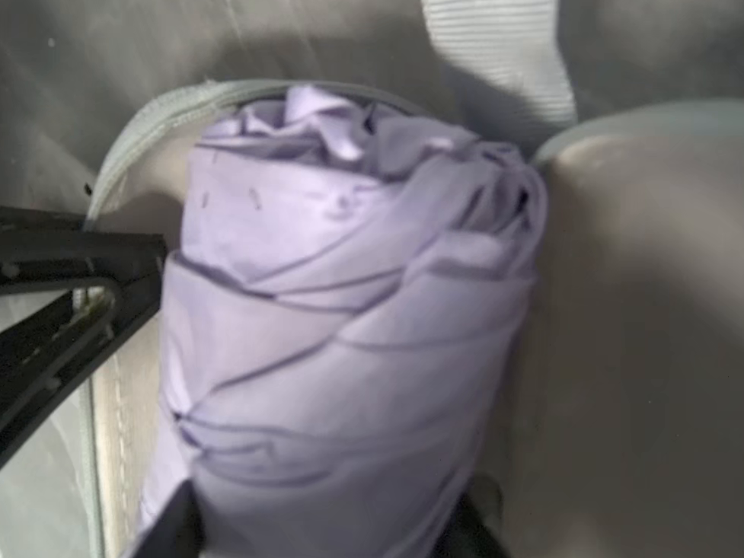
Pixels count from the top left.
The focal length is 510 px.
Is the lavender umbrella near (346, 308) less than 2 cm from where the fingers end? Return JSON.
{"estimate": false}
